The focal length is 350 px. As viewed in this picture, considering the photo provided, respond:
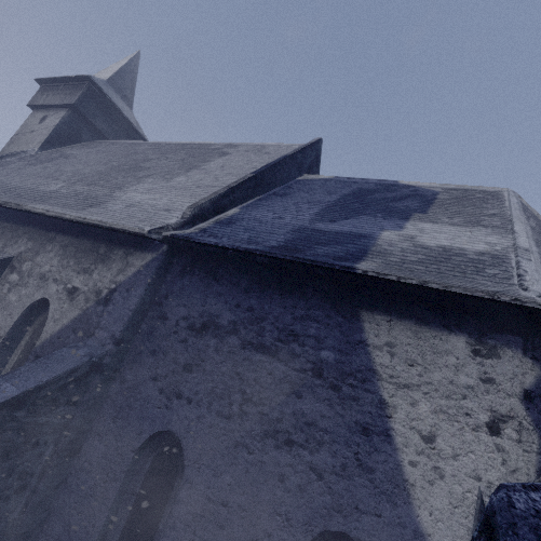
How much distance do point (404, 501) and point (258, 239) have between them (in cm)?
450

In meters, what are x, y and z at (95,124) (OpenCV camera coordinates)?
(-8.83, -7.42, 17.76)

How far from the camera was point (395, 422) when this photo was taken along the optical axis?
4.40 meters

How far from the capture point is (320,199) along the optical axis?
876 centimetres

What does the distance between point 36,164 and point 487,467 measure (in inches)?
647

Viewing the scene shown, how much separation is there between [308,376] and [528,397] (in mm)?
2742

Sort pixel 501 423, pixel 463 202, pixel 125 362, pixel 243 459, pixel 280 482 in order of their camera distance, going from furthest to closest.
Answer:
1. pixel 463 202
2. pixel 125 362
3. pixel 243 459
4. pixel 280 482
5. pixel 501 423

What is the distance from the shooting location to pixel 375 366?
187 inches

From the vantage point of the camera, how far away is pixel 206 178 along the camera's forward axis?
9660 millimetres

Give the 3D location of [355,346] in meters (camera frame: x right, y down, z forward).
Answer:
(1.24, 1.09, 4.97)

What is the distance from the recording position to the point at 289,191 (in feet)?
31.5

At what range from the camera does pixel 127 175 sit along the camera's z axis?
1091 cm

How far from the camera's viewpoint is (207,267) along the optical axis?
6628 millimetres

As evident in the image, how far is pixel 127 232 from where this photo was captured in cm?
688

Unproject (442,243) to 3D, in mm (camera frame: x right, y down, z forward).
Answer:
(2998, -475, 5859)

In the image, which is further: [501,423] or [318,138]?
[318,138]

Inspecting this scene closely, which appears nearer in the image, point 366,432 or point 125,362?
point 366,432

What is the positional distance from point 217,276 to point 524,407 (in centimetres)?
491

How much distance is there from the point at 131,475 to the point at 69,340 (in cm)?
268

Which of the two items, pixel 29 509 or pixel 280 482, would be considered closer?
pixel 280 482

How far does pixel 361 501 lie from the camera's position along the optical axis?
4.22m

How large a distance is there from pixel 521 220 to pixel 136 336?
778cm

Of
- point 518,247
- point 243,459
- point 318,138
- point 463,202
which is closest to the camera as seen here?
point 243,459
